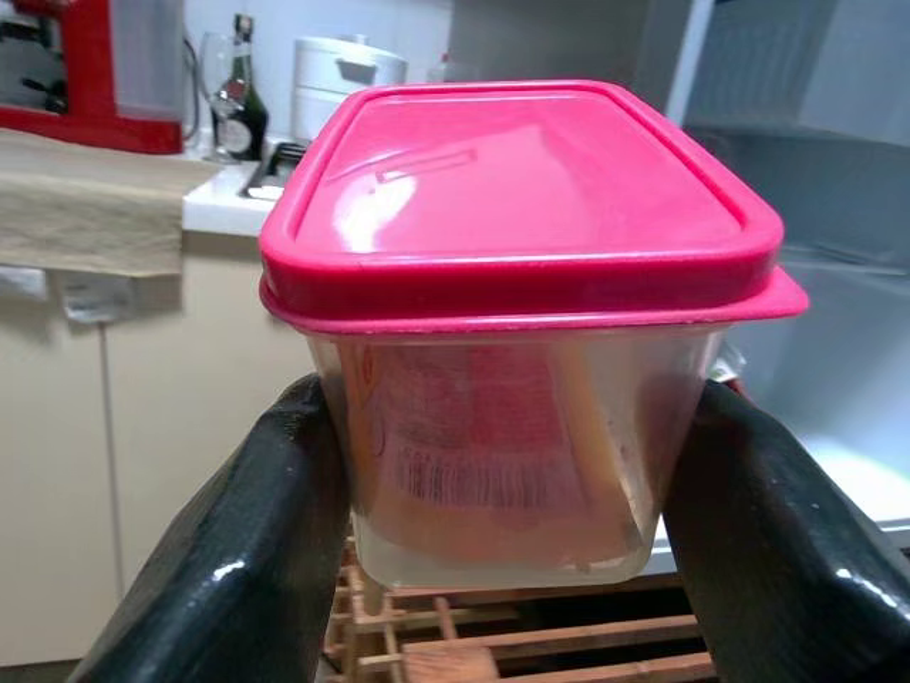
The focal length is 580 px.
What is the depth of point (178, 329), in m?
0.689
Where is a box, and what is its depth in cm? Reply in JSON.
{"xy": [521, 326], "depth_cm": 6.2}
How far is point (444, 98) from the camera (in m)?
0.127
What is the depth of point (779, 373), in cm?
61.5
